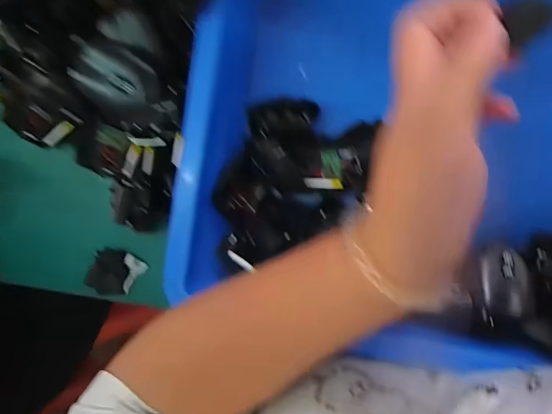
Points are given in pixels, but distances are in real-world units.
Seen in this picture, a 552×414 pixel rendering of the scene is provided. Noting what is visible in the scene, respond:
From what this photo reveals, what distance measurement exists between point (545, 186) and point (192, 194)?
316 millimetres

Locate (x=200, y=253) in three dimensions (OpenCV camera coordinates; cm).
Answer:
(-5.9, 3.7, 31.5)

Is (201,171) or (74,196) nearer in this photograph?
(201,171)

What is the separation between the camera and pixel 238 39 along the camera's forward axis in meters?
0.311

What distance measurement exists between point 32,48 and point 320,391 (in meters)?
0.352

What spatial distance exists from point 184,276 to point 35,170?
0.283 metres

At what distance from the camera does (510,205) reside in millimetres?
355

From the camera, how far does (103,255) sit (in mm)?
411

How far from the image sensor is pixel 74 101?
352mm

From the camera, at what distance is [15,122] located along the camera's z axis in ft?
1.276

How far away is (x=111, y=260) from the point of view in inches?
15.97

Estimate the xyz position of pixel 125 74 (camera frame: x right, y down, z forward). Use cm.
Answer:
(-11.2, -10.0, 30.8)

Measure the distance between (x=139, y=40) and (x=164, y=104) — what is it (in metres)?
0.061

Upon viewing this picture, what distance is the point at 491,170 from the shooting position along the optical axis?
364mm

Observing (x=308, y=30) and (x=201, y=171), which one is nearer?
(x=201, y=171)

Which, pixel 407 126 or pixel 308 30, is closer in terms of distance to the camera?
pixel 407 126

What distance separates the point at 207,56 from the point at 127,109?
0.266 feet

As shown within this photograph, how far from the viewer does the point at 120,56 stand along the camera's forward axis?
317mm

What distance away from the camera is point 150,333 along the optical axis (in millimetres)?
258

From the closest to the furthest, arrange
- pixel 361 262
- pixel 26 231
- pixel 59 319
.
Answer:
pixel 361 262, pixel 26 231, pixel 59 319

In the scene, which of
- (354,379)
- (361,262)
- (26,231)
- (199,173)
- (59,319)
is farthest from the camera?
(59,319)

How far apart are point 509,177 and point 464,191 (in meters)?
0.225

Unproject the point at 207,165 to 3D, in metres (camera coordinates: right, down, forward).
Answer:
(-0.052, -0.032, 0.304)
